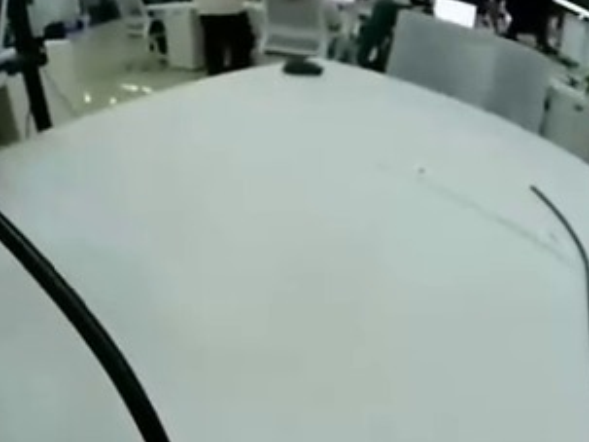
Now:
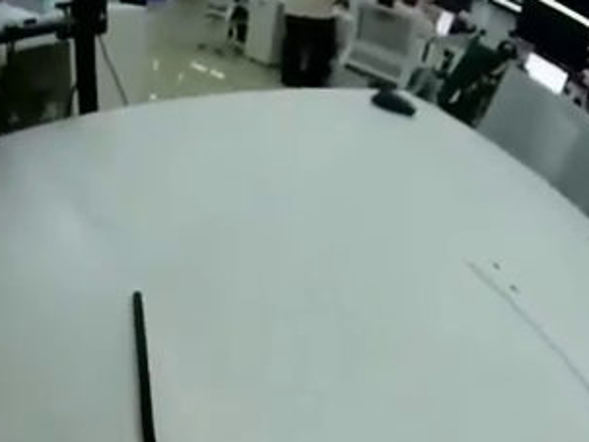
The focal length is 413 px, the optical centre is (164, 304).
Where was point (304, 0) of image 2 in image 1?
[214, 0]
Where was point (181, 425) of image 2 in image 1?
[173, 290]
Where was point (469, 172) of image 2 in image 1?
[377, 105]
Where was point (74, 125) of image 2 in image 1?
[33, 144]
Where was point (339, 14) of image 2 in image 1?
[249, 6]
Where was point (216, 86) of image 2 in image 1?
[147, 95]
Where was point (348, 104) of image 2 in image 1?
[264, 77]
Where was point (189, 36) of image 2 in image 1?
[113, 59]
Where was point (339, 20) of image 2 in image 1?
[250, 11]
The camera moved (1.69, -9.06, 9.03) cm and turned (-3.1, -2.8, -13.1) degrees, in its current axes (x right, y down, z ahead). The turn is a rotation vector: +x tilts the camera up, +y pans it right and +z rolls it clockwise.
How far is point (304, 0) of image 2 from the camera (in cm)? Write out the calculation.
Match in image 1: (214, 0)
Lens distortion: too large to triangulate
Estimated depth ≈ 250.9 cm
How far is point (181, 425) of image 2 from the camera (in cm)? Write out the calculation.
Match in image 1: (173, 290)
Lens distortion: small
With the camera's turn undone = (173, 290) rotated by (3.1, 2.8, 13.1) degrees = (199, 272)
Parallax in y = 272 - 425 = -153 px
Pixels from centre = 272 - 304 = -32 px
Depth = (focal length × move down - pixels from centre × move ahead) / parallax = (413 × (-9.06) - (-32) × 9.03) / (-153) = (-3741.78 - (-288.96)) / (-153) = -3452.82 / (-153) = 22.6 cm
